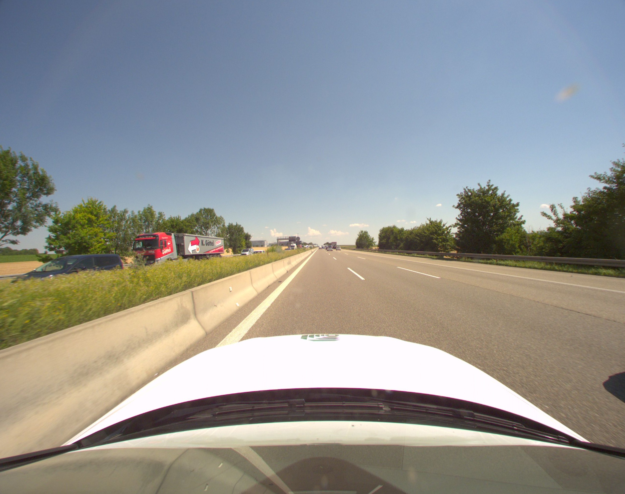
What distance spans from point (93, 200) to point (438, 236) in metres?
43.3

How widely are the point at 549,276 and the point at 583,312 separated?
7.85 metres

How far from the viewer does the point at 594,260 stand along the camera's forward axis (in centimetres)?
1189

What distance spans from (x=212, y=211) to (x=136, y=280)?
52.0 m

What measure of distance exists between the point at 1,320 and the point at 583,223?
24.1m

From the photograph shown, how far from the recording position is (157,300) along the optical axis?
3645 mm

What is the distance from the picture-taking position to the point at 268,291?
8201 millimetres

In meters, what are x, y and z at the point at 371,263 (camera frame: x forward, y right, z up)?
(21.67, 5.07, -1.60)

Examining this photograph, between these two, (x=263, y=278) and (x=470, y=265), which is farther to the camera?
(x=470, y=265)

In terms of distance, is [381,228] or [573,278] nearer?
[573,278]

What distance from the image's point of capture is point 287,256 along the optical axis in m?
18.2

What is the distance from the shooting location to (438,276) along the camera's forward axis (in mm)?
11744

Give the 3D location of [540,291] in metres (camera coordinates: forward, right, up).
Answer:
(7.52, 7.20, -1.47)

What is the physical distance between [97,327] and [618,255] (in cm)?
2116

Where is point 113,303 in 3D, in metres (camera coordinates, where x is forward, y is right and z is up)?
(3.07, -2.67, -0.75)

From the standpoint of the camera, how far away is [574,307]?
5598mm

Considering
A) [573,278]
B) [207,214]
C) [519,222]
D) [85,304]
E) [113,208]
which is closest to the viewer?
[85,304]

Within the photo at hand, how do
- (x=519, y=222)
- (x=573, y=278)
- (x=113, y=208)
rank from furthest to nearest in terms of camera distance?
(x=113, y=208), (x=519, y=222), (x=573, y=278)

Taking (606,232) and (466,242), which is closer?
(606,232)

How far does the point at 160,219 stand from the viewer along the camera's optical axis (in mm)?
35027

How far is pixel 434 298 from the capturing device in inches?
266

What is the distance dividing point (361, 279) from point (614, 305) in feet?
23.8

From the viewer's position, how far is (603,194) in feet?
44.5
